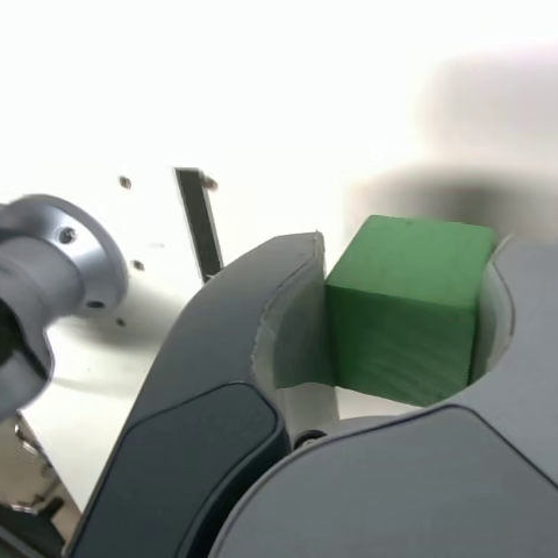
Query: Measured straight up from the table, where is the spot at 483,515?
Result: 214mm
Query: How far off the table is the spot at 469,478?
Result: 209mm
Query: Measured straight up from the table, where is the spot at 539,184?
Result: 0mm
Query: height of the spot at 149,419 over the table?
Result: 206mm
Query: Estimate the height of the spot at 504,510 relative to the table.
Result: 212mm
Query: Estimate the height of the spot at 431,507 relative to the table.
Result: 214mm
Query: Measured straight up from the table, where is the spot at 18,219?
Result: 21mm
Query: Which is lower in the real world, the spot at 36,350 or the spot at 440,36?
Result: The spot at 440,36
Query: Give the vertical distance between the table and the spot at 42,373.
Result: 84mm
